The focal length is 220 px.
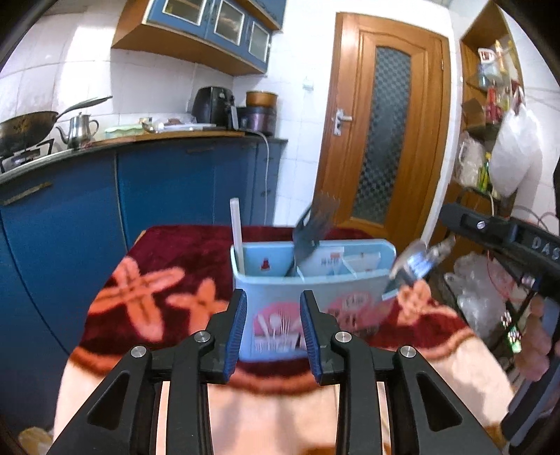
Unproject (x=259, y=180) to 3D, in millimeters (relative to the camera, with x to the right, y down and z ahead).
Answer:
(-101, -377, 1333)

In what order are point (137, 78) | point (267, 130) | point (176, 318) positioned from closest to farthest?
point (176, 318) < point (137, 78) < point (267, 130)

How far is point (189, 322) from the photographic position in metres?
0.236

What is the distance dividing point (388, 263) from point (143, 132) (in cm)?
105.3

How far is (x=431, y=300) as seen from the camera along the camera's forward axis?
32.2 centimetres

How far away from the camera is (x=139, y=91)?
0.771m

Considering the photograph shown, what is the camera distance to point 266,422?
5.51 inches

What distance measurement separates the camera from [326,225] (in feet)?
0.684

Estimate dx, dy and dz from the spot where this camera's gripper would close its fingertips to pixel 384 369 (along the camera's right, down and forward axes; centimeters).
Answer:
(3.9, 1.2, -7.0)

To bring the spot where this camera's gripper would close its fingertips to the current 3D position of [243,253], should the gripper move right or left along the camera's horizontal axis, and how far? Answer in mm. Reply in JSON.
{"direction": "left", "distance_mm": 32}

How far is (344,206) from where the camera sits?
4.698 feet

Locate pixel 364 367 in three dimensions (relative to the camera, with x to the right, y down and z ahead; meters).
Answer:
(0.031, 0.044, 0.060)

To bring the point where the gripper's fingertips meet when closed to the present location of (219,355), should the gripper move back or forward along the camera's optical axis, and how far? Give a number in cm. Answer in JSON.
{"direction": "back", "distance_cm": 6.0}

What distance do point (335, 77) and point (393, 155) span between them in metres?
0.647

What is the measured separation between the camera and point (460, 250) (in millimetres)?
608

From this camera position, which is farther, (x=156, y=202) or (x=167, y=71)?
(x=167, y=71)

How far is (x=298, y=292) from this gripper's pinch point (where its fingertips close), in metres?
0.044

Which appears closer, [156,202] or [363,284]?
[363,284]

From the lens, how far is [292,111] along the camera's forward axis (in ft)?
4.484

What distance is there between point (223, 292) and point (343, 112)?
134.8 centimetres

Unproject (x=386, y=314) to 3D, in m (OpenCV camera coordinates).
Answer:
(0.139, 0.093, 0.232)

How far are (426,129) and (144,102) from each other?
1.722 meters

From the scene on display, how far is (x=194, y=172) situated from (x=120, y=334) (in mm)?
716

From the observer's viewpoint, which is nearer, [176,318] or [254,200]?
[176,318]

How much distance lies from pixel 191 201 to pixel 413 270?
814 millimetres

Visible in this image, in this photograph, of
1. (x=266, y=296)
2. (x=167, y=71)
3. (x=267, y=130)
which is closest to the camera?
(x=266, y=296)

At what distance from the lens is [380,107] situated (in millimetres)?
1084
